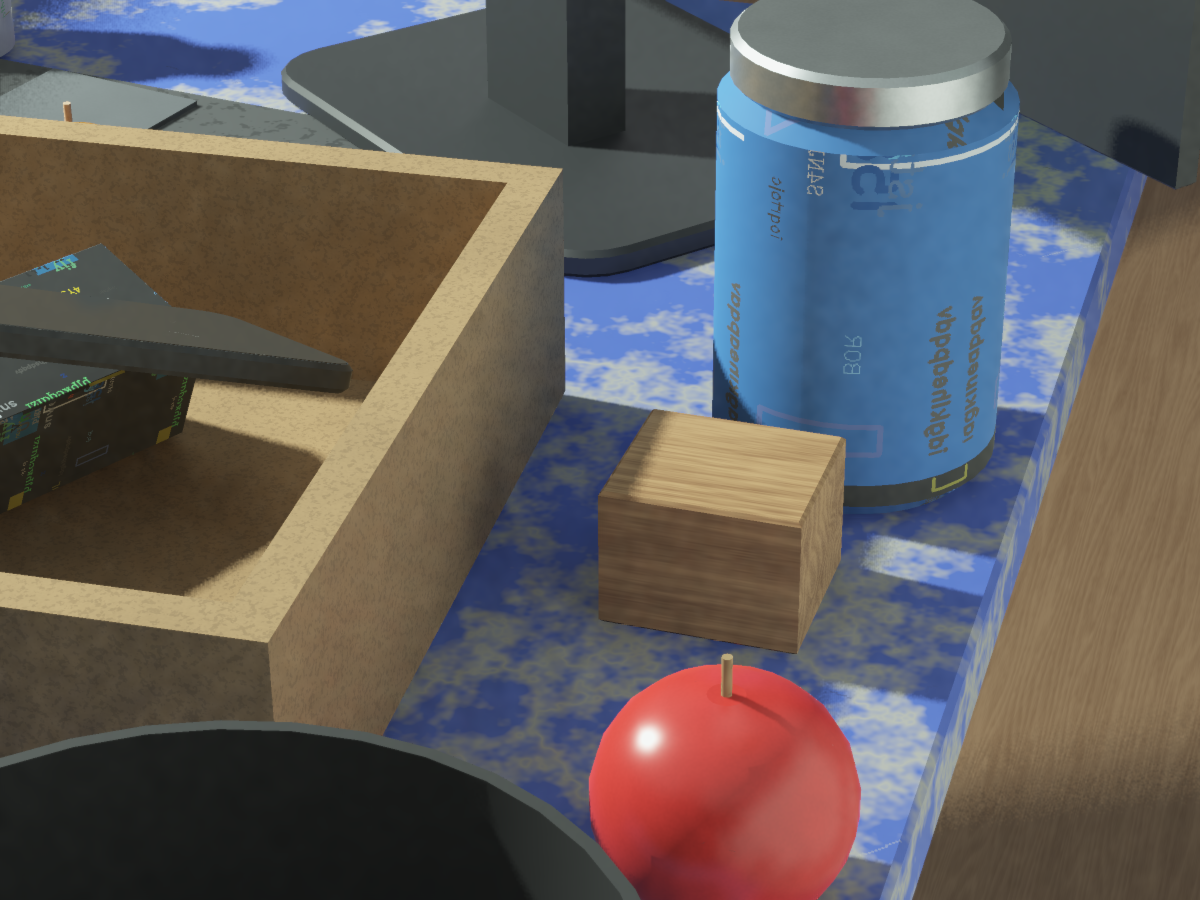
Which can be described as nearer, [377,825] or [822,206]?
[377,825]

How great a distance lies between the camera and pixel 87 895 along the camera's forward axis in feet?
1.842

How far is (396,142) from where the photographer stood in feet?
3.321

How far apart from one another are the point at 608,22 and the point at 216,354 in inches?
12.35

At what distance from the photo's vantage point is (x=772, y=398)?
0.788 meters

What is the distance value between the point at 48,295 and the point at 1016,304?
329mm

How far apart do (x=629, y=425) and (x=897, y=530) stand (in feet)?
0.322

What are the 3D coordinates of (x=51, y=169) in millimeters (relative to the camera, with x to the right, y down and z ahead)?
(-168, -86, 856)

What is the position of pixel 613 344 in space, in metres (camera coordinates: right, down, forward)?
(0.004, -0.034, 0.896)

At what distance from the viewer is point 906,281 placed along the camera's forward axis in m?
0.761

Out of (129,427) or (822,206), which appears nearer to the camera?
(822,206)

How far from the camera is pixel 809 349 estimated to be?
0.774m

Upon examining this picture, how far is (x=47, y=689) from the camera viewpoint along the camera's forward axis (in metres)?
0.632

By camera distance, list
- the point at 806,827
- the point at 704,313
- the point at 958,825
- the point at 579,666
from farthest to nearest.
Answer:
the point at 958,825, the point at 704,313, the point at 579,666, the point at 806,827

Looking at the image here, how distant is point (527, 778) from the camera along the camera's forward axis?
69.4 cm

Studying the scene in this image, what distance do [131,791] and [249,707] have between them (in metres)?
0.069

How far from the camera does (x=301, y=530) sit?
65.1 cm
